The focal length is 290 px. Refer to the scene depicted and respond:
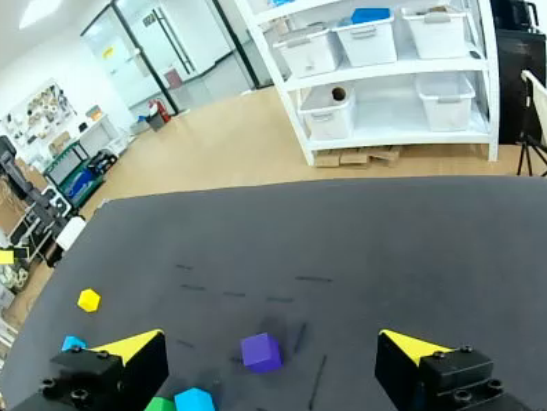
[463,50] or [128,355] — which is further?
[463,50]

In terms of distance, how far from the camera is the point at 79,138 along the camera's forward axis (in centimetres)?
383.1

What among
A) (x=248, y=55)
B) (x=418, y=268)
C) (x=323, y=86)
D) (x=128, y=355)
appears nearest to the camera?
(x=128, y=355)

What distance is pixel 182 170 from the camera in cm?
269.5

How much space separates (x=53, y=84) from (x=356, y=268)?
5.43 metres

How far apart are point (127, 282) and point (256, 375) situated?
328 mm

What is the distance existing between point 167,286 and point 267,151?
1.93 m

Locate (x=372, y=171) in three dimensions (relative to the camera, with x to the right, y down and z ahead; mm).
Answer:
(551, -196, 1559)

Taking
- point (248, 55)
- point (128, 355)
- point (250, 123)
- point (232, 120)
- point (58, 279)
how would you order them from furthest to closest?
point (248, 55) > point (232, 120) > point (250, 123) > point (58, 279) > point (128, 355)

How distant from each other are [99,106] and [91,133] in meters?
0.55

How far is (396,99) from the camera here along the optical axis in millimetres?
1740

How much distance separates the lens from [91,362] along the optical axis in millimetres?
63

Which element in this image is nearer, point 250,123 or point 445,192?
point 445,192

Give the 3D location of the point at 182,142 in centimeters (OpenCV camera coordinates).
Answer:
(-108.2, -76.2, 331.7)

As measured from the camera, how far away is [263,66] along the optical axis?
3492mm

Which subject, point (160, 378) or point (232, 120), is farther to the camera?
point (232, 120)

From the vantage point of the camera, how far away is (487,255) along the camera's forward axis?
0.831ft

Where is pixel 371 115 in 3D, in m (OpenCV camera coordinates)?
(0.606, -0.577, 1.700)

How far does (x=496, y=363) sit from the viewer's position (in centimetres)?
17.3

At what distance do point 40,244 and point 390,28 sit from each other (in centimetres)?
409.0

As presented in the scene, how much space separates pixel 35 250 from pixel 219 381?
389.2cm

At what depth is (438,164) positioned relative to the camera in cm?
137.6

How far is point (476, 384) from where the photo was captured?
55mm
